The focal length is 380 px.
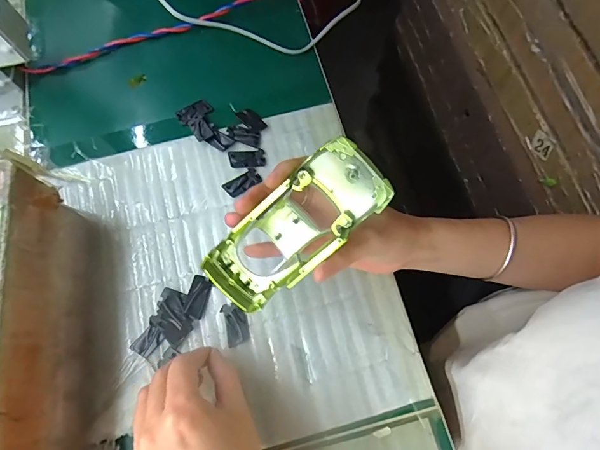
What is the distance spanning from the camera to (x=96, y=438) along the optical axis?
0.926 ft

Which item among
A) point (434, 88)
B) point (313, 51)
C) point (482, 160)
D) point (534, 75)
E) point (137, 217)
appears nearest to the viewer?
point (137, 217)

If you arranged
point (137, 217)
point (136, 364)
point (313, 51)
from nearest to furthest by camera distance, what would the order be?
point (136, 364), point (137, 217), point (313, 51)

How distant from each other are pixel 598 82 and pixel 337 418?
44.8cm

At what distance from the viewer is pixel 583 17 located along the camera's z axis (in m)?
0.421

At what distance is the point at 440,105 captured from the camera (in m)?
0.785

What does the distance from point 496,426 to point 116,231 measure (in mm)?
330

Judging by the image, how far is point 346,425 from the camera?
0.286m

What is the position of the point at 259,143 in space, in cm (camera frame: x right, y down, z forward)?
(-3.8, -7.7, 35.9)

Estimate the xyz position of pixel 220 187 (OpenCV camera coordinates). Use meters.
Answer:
(-0.073, -0.035, 0.347)

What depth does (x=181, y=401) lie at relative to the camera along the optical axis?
0.215 metres

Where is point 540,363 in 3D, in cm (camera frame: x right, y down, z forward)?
(14.2, 8.2, 22.5)

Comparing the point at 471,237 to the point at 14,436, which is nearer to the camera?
the point at 14,436

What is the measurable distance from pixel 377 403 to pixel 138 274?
0.728 ft

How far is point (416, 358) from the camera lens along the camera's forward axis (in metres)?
0.301

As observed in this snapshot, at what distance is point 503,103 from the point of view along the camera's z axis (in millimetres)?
571

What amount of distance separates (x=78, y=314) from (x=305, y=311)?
0.586ft

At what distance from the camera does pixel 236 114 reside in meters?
0.373

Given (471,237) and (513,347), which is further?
(471,237)

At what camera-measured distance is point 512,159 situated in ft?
1.960

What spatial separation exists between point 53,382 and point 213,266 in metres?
0.130

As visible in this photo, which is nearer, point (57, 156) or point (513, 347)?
point (513, 347)

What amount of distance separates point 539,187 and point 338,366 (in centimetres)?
43.4
